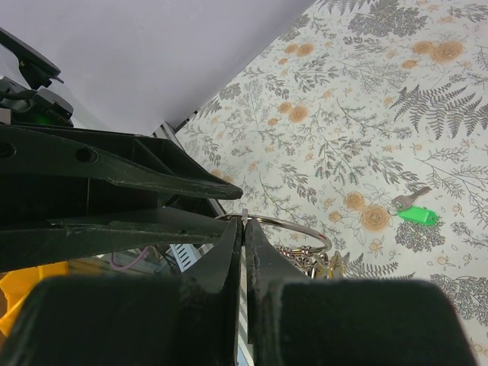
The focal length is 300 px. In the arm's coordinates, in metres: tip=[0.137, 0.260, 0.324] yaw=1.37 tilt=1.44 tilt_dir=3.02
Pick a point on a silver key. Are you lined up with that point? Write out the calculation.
Silver key: pixel (402, 202)
Going straight down, the gripper lands at: (367, 310)
Offset right in the image ≈ 0.074 m
Offset up in the image ≈ 0.136 m
Image right, in the arm's axes = (cos(yaw), sin(yaw)) = (cos(1.37), sin(1.37)) = (0.199, 0.980)
Image up, in the arm's axes = (-sin(yaw), cos(yaw)) = (-0.980, 0.199)
Move = offset right × image right + offset up × image up = 0.074 × (0.199, 0.980) + 0.136 × (-0.980, 0.199) = (-0.119, 0.100) m
New position = tip + move = (0.137, 0.260) + (-0.119, 0.100) = (0.018, 0.360) m
Length of the move = √((-0.119)² + 0.100²) = 0.155 m
Lined up (within 0.02 m)? 0.155 ≥ 0.02, so no
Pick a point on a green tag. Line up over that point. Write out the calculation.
Green tag: pixel (424, 216)
Going straight down, the gripper lands at: (367, 310)
Offset right in the image ≈ 0.095 m
Offset up in the image ≈ 0.108 m
Image right, in the arm's axes = (cos(yaw), sin(yaw)) = (cos(1.37), sin(1.37)) = (0.199, 0.980)
Image up, in the arm's axes = (-sin(yaw), cos(yaw)) = (-0.980, 0.199)
Move = offset right × image right + offset up × image up = 0.095 × (0.199, 0.980) + 0.108 × (-0.980, 0.199) = (-0.087, 0.115) m
New position = tip + move = (0.137, 0.260) + (-0.087, 0.115) = (0.050, 0.375) m
Length of the move = √((-0.087)² + 0.115²) = 0.144 m
Lined up already (within 0.02 m)? 0.144 ≥ 0.02, so no
